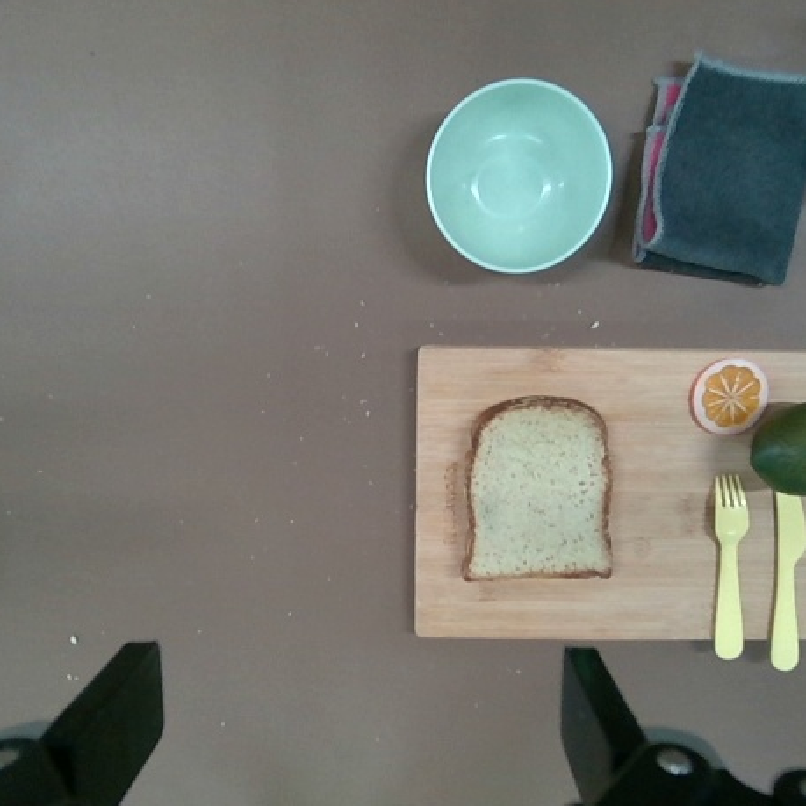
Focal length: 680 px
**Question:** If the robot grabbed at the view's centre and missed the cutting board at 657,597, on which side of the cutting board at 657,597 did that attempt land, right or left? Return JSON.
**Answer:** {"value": "left"}

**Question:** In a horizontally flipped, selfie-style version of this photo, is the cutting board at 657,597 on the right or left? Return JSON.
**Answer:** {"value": "left"}

